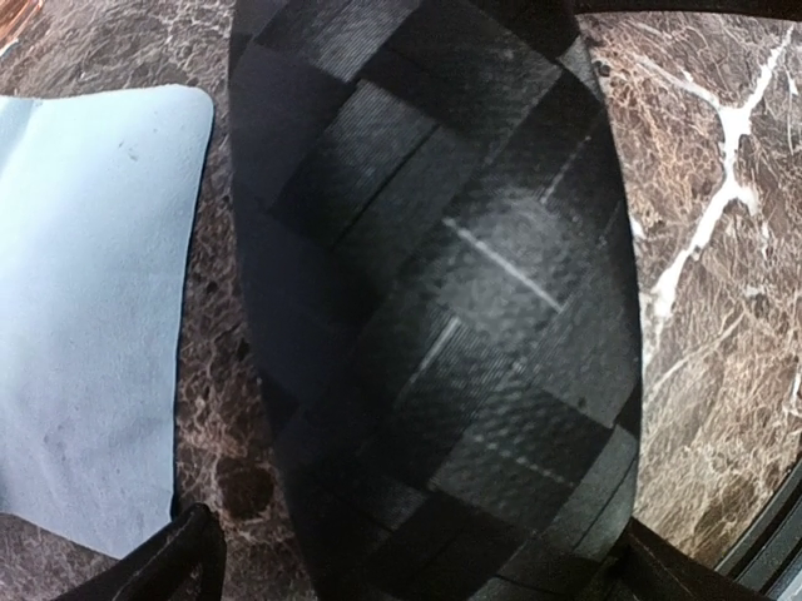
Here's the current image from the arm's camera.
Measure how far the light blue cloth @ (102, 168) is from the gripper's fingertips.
12.5 cm
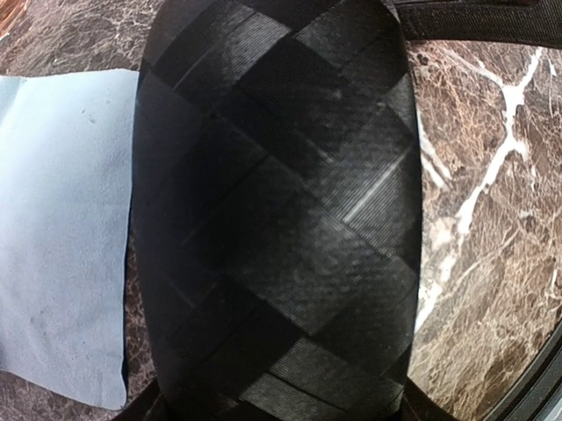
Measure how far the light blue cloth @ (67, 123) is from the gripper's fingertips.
12.4 cm
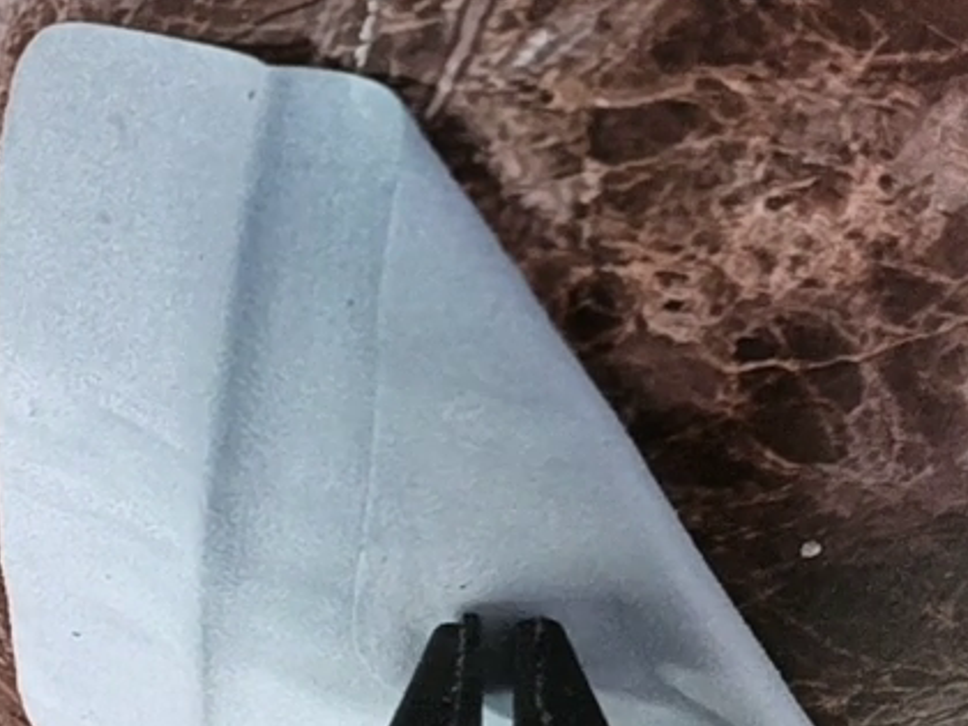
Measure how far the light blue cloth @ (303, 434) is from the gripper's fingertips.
3.8 cm
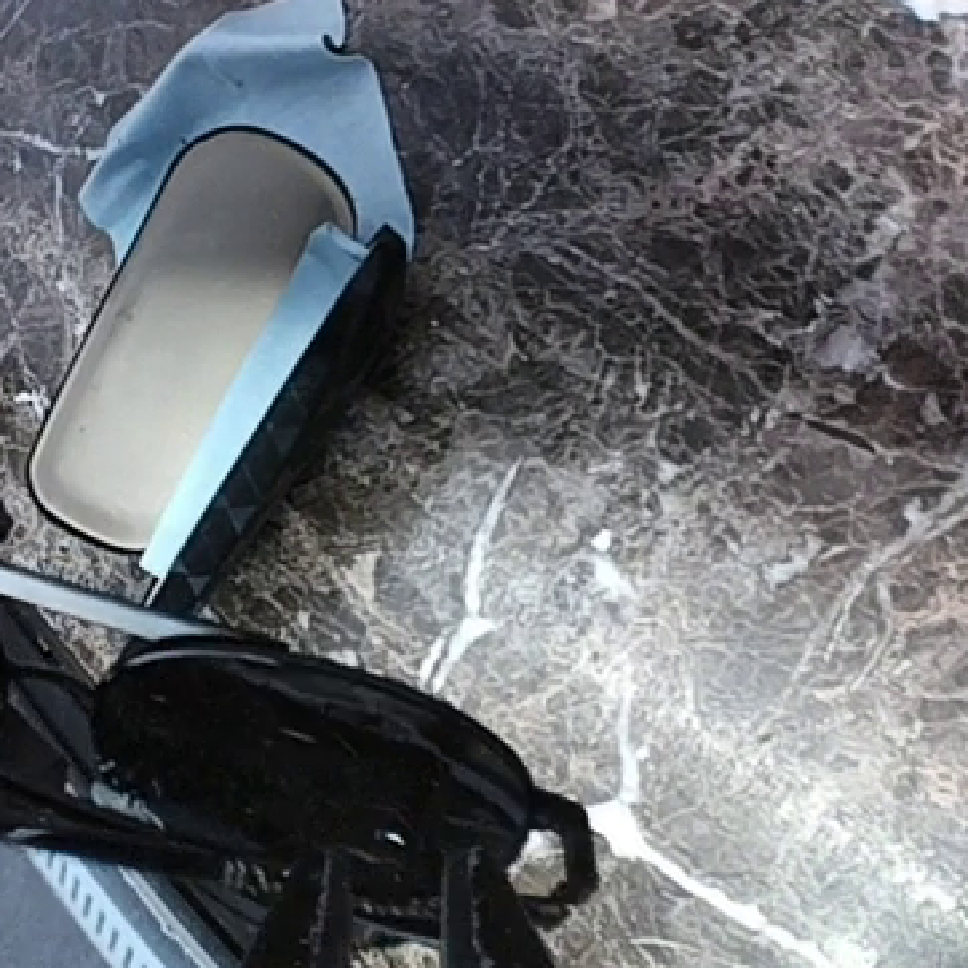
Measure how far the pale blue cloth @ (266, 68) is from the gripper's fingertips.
26.1 cm
